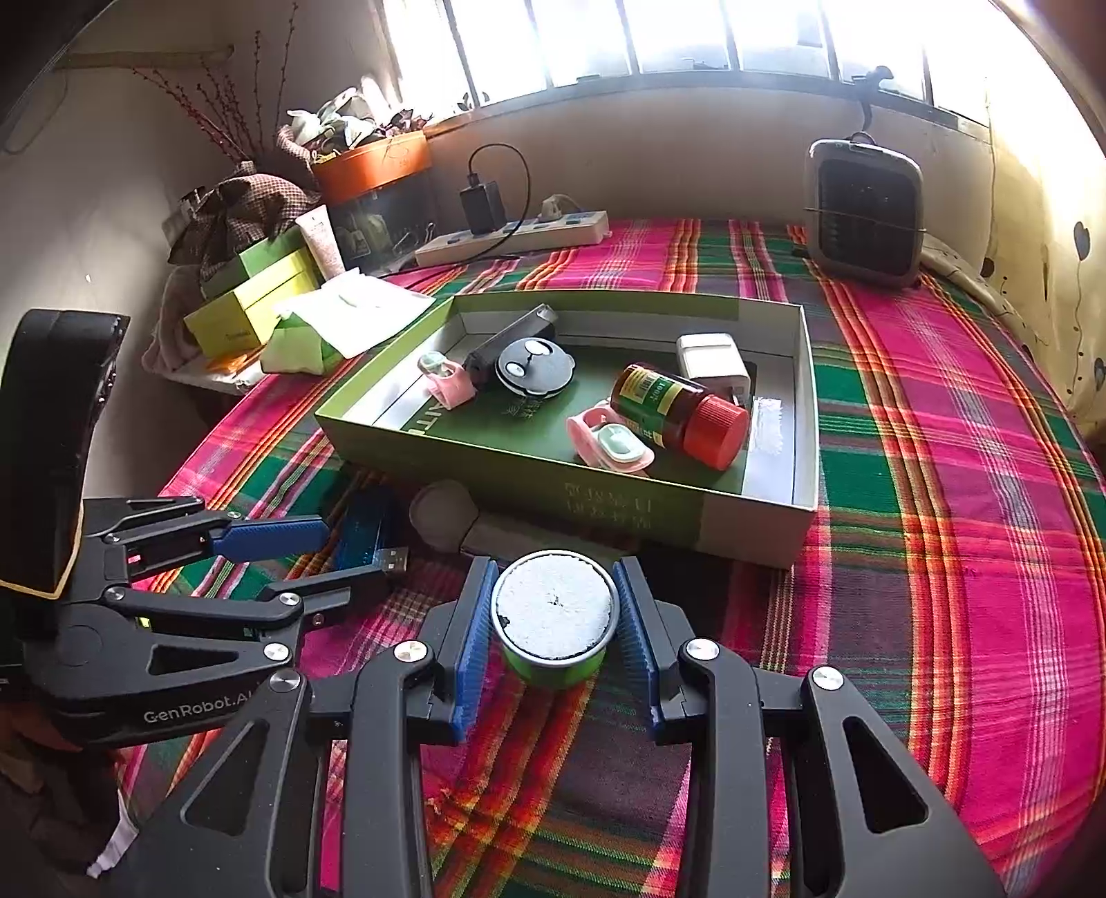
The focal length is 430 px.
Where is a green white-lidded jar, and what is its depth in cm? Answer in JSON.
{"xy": [554, 603], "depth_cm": 10.7}
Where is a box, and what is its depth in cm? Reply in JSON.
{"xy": [754, 512], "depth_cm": 12.4}
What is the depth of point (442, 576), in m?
0.169
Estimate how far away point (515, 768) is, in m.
0.109
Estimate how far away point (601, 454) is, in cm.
16.9
